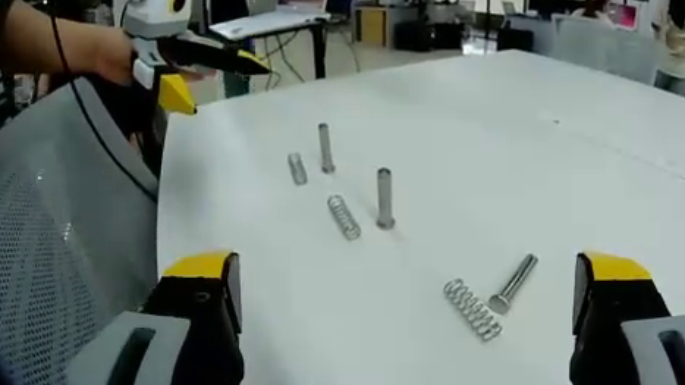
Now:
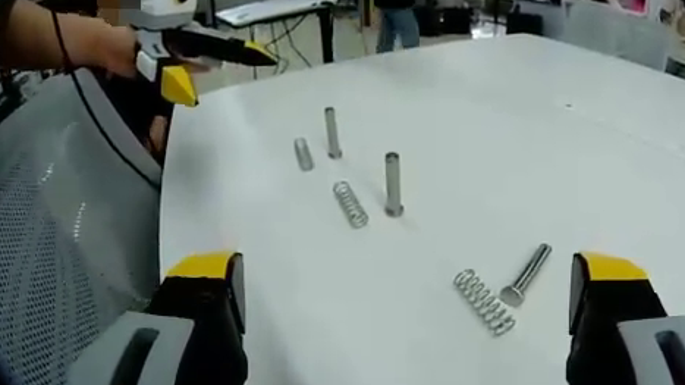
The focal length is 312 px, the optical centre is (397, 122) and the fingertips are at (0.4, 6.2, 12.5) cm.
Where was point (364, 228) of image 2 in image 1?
[357, 240]
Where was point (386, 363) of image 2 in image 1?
[378, 368]
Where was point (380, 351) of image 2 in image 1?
[373, 356]
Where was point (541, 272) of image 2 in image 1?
[527, 281]
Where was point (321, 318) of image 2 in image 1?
[316, 325]
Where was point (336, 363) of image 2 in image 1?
[330, 368]
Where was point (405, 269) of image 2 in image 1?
[396, 279]
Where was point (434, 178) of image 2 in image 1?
[425, 192]
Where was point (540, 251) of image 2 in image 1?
[527, 261]
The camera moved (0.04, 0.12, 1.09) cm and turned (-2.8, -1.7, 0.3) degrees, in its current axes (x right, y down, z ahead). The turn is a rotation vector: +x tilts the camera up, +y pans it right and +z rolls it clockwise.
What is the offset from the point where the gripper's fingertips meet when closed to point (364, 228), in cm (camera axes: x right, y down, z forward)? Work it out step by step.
Same point in image 1: (357, 240)
Lens distortion: small
Corrected for the turn = (357, 240) rotated by (2.8, 1.7, -0.3) degrees = (368, 223)
Disparity in y = 223 - 228 = -5 px, too small to triangulate
Estimated depth: about 24.8 cm
Right of the camera: about -2.8 cm
Down from the camera: about 8.8 cm
Offset = (right, down, depth) - fingertips = (-2.8, 8.8, 24.8) - (0.4, 6.2, 12.5) = (-3.2, 2.6, 12.3) cm
Between the fingers? no
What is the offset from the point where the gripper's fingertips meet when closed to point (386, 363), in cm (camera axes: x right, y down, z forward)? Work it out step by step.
Same point in image 1: (378, 368)
Lens distortion: too large to triangulate
Estimated depth: about 14.0 cm
Right of the camera: about -0.7 cm
Down from the camera: about 13.9 cm
Offset = (right, down, depth) - fingertips = (-0.7, 13.9, 14.0) - (0.4, 6.2, 12.5) = (-1.1, 7.7, 1.5) cm
Between the fingers? no
